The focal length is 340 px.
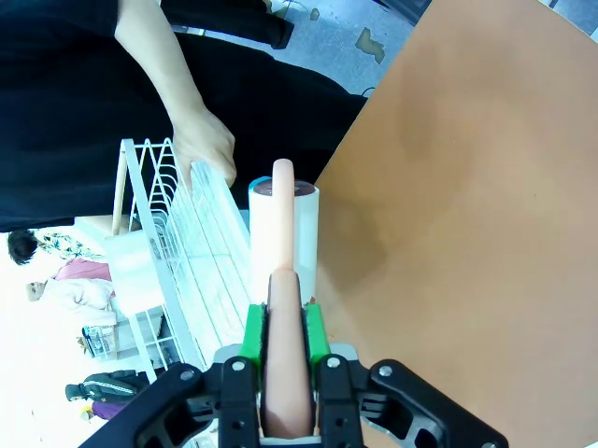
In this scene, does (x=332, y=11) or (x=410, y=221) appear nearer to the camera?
(x=410, y=221)

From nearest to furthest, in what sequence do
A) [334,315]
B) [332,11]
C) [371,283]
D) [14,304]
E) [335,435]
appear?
[335,435] → [371,283] → [334,315] → [332,11] → [14,304]

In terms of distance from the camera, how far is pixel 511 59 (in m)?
0.31

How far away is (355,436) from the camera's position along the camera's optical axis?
80 mm

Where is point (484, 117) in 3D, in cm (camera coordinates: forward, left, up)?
(35.8, -22.4, 13.9)

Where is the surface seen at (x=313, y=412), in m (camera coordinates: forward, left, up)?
(0.107, -0.005, -0.062)

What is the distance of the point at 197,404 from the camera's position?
0.10m

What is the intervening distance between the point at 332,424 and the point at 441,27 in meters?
0.47

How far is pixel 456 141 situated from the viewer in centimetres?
39.4

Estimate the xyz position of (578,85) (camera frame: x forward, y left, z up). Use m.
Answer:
(0.254, -0.301, 0.158)

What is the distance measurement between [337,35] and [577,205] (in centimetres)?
138.2

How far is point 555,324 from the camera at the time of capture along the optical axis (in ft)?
1.03

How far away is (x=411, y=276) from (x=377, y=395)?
0.40 metres

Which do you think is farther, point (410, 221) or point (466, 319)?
point (410, 221)

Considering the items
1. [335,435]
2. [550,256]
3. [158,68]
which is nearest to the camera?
[335,435]

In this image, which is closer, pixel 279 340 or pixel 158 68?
pixel 279 340

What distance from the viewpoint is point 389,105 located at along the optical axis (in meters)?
0.47

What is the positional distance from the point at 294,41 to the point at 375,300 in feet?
5.03

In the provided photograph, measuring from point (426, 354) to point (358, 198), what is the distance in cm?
26.8

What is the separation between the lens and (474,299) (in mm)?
403

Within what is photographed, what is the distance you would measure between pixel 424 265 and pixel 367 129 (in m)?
0.22

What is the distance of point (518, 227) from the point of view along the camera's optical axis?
34.5cm

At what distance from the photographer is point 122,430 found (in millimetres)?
78
